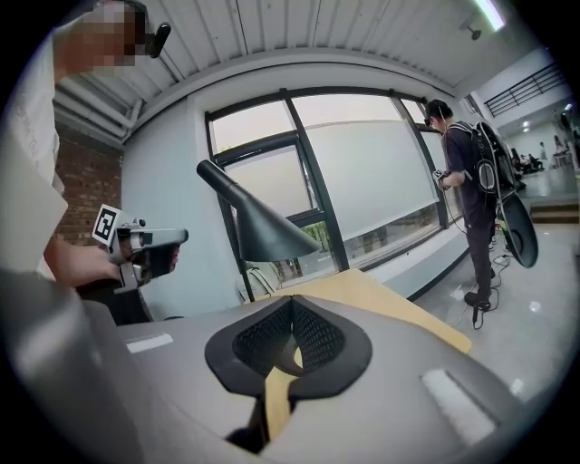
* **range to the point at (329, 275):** 1.4 metres.
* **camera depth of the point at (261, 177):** 1.4 metres.
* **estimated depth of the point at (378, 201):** 1.3 metres.
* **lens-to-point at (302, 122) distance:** 1.2 metres.
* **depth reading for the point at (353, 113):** 1.3 metres.
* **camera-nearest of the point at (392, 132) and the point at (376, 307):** The point at (376, 307).
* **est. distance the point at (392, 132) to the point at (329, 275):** 2.0 metres.
